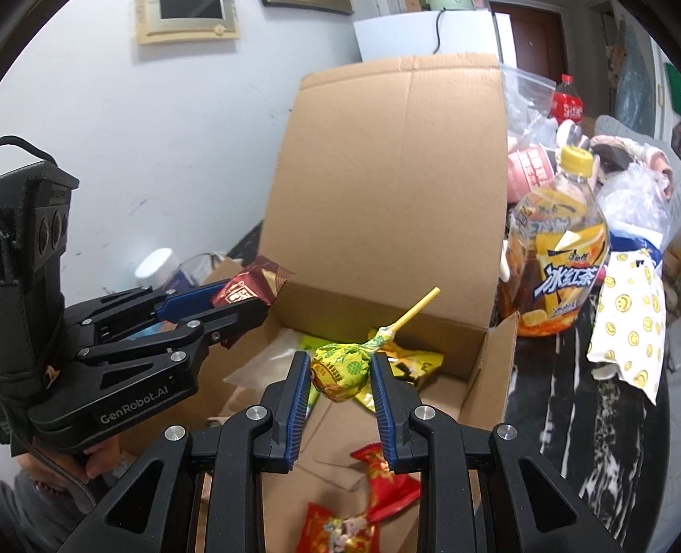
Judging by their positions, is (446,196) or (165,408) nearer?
(165,408)

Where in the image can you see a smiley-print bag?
(627, 323)

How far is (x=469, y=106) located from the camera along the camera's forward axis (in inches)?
7.09

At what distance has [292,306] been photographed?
0.947 feet

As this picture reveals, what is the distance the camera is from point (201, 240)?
47.6cm

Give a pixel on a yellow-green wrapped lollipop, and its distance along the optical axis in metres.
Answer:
(342, 370), 0.108 metres

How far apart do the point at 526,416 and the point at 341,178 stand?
284 mm

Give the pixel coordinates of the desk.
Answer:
(614, 411)

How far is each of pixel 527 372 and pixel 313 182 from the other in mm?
288

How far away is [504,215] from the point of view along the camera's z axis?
17.1cm

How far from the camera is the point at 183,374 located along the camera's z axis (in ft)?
0.30

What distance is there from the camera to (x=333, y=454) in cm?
21.0

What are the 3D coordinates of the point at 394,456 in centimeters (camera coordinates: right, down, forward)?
(1.5, 5.0, 6.4)

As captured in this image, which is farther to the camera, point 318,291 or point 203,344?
point 318,291

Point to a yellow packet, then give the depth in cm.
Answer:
(413,363), 21.9 cm

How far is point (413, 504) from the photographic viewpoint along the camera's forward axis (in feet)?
0.53

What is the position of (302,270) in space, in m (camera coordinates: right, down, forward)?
(-0.036, -0.006, 0.256)

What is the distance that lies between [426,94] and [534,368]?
0.29 m

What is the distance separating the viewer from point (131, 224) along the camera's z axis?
342 millimetres

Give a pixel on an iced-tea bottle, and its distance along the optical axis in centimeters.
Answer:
(556, 251), 16.8 centimeters

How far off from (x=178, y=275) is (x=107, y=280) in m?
0.13

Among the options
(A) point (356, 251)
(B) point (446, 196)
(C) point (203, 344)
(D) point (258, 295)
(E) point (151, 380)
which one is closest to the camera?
(E) point (151, 380)
